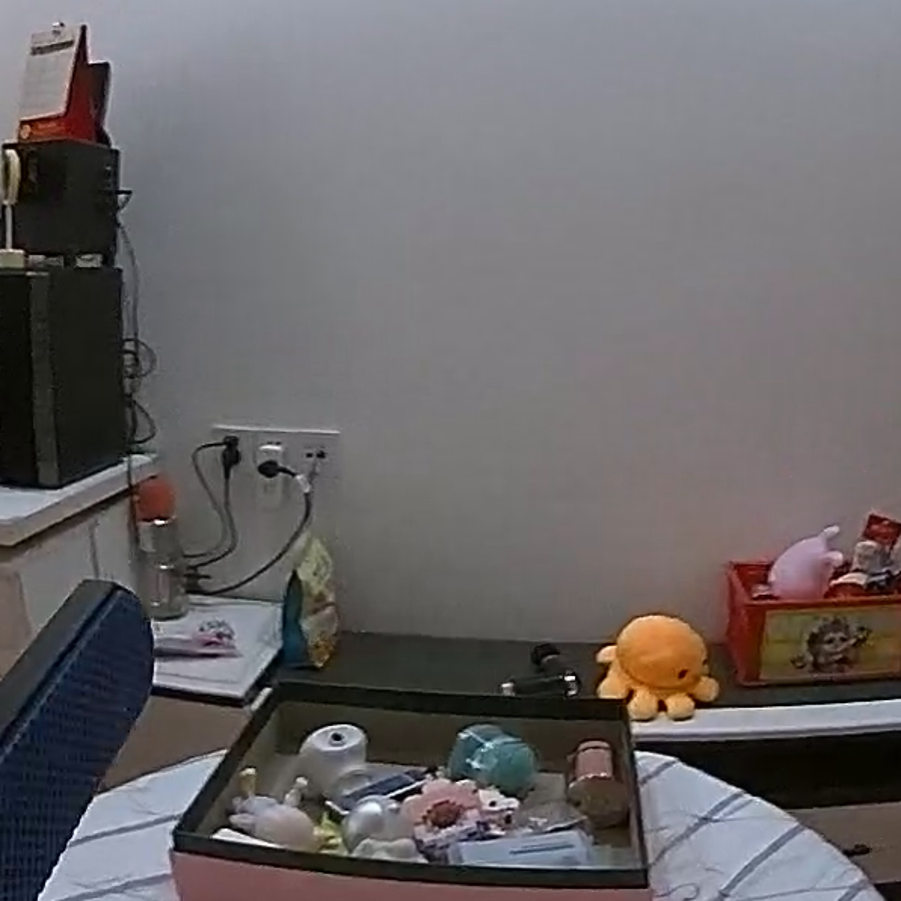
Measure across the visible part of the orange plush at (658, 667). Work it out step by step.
True span ≈ 15.5 cm
Edges: (608, 667), (705, 667)
Span in the image = 705 − 608 = 97 px
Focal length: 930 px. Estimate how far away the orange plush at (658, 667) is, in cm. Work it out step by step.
Depth = focal length × true span ÷ span in the image = 930 × 15.5 ÷ 97 = 148.6 cm
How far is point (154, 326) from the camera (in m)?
1.71
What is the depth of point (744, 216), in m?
1.67
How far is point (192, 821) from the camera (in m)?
0.49
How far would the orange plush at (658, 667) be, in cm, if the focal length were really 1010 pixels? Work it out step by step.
Depth = focal length × true span ÷ span in the image = 1010 × 15.5 ÷ 97 = 161.4 cm
